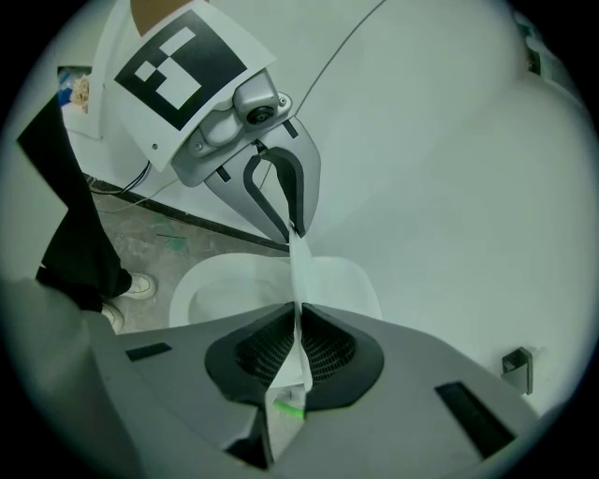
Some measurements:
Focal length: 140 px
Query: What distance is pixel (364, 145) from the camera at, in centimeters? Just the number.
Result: 54.2
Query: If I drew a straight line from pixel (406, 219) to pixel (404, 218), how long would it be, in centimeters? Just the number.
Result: 1.1
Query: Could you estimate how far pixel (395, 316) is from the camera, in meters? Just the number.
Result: 0.555
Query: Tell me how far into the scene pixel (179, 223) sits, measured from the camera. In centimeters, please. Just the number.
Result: 64.4
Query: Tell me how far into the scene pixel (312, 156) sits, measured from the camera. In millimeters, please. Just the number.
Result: 111
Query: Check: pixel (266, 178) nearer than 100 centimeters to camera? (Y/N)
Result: Y
